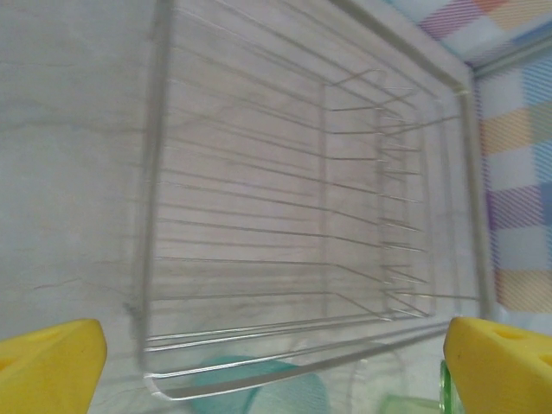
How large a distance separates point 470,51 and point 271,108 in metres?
0.627

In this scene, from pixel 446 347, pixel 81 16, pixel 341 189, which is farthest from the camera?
pixel 341 189

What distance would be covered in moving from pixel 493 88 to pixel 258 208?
74.6 centimetres

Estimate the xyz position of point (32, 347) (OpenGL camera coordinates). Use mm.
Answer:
(-53, -30, -72)

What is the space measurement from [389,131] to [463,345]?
0.486 metres

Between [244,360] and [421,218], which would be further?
[421,218]

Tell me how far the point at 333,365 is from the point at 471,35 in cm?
76.0

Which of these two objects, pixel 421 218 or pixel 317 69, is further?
pixel 421 218

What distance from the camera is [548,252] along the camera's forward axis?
686mm

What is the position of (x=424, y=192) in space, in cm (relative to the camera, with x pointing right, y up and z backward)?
(24.7, 2.4, -56.7)

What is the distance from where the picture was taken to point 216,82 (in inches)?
13.55

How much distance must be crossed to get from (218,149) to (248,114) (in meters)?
0.059

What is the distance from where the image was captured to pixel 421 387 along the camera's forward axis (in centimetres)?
48.4

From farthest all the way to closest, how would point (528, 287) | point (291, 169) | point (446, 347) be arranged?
point (528, 287)
point (291, 169)
point (446, 347)

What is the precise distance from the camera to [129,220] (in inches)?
10.74

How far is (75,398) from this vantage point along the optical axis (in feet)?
0.261

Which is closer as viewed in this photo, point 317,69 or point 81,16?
point 81,16

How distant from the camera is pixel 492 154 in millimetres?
786

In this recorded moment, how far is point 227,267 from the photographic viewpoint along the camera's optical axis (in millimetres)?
321

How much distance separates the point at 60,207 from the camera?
0.244 meters

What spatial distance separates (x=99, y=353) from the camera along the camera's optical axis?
0.090m

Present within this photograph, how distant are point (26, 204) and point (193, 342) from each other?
0.168 metres

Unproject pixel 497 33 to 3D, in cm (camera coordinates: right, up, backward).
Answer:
(46.2, 36.2, -70.7)
